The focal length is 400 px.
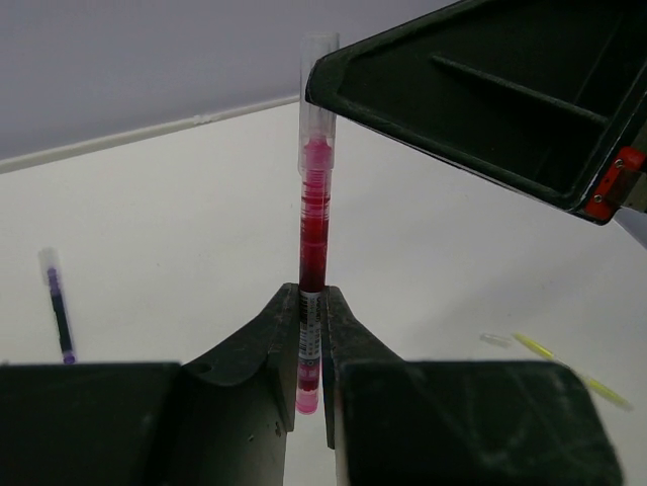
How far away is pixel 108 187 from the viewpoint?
1.642 feet

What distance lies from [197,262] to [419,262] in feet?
0.906

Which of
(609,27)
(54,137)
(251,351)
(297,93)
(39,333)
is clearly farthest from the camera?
(297,93)

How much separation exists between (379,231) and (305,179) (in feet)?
1.338

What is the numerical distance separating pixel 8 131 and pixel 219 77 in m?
0.276

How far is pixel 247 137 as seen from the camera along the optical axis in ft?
1.943

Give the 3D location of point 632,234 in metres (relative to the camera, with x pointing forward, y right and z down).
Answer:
(0.611, 0.478, -0.022)

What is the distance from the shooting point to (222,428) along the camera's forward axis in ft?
0.156

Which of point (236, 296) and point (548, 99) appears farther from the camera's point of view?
point (236, 296)

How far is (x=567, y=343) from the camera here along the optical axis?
0.481m

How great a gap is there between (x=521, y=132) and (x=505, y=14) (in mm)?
32

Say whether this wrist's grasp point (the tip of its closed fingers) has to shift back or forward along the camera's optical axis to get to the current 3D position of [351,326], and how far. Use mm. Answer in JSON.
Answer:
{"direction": "back", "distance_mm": 49}

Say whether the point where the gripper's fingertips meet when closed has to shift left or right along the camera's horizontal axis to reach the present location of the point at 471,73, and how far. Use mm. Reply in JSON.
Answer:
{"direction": "right", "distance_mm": 46}

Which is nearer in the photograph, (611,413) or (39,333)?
(39,333)

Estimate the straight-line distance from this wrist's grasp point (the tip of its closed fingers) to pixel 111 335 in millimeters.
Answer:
339

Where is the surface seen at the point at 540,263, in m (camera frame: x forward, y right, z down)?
(0.546, 0.297, 0.021)

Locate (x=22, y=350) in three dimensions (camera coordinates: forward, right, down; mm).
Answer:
(379, -294, 99)

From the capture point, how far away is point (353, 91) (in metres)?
0.113

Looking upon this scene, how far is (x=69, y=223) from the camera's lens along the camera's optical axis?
0.463m

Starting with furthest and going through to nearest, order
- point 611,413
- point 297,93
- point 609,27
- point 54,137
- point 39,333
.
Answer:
1. point 297,93
2. point 54,137
3. point 611,413
4. point 39,333
5. point 609,27

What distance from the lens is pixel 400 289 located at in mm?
487

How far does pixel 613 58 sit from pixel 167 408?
0.135 metres

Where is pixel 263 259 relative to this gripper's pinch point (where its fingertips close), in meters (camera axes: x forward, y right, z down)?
(0.330, -0.070, -0.003)

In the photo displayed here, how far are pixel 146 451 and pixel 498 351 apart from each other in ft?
1.616

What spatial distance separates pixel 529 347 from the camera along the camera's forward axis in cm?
47.0

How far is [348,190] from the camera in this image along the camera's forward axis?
563 millimetres

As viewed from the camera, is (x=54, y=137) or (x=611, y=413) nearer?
(x=611, y=413)
